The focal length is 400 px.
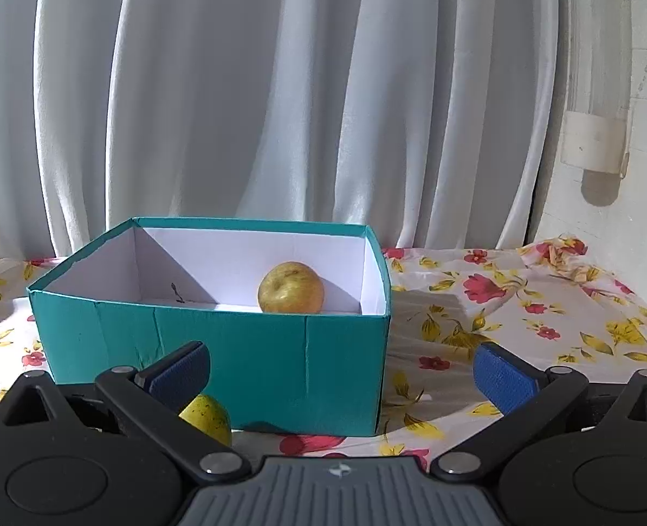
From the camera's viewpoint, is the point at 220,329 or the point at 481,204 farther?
the point at 481,204

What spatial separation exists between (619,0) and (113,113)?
0.75 m

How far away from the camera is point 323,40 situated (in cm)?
51.1

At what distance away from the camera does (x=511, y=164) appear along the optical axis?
64.2cm

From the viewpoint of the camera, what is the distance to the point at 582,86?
0.47 m

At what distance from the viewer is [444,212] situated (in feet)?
2.12

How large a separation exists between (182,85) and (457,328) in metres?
0.47

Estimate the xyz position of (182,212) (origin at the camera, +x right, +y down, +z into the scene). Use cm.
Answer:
(-20.8, -7.3, 57.1)

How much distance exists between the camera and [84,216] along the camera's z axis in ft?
1.75

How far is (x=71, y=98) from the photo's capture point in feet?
1.49

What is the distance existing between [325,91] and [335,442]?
46.2cm

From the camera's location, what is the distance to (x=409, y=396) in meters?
0.34

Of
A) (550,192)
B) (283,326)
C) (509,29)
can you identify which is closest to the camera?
(283,326)

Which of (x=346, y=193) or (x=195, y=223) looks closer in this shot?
(x=195, y=223)

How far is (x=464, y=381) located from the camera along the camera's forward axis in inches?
14.06

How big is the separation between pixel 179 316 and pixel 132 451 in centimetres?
20.8

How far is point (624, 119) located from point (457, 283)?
365 millimetres

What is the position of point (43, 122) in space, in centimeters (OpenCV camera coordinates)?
(-39.4, -19.0, 44.2)

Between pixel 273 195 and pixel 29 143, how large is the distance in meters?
0.41

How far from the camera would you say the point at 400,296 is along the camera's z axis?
0.52m

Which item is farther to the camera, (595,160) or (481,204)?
(481,204)

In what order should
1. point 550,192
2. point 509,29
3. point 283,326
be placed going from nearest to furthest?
point 283,326
point 509,29
point 550,192

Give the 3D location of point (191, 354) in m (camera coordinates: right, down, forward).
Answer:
(-0.039, 0.027, 0.113)
